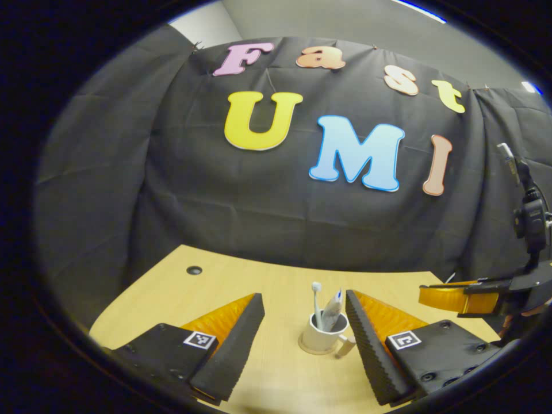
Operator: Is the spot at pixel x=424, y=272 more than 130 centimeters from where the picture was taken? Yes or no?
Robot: no
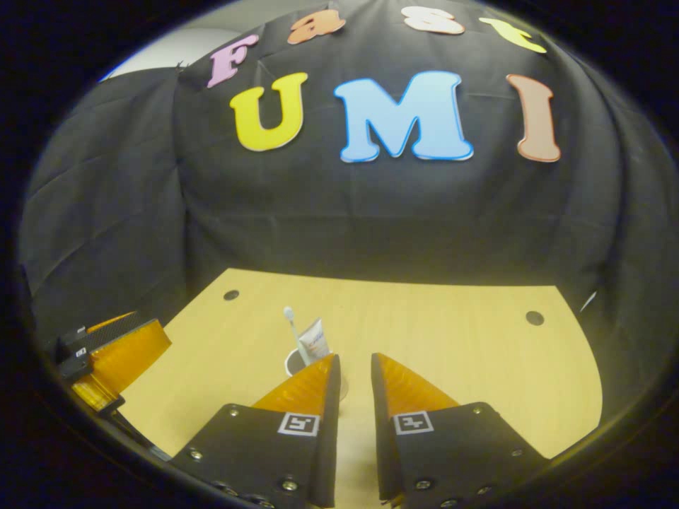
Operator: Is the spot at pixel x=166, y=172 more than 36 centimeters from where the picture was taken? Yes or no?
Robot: yes
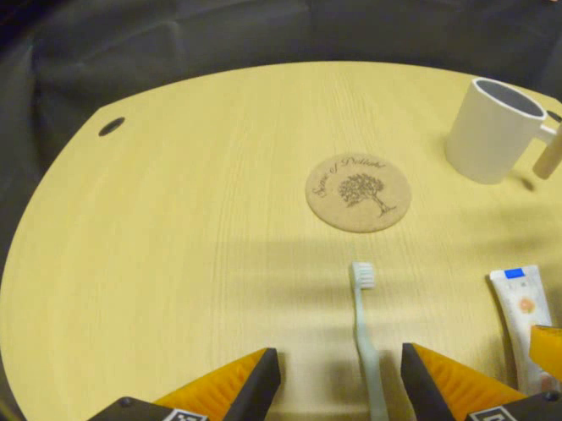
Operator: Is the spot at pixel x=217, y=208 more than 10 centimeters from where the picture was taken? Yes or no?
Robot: yes
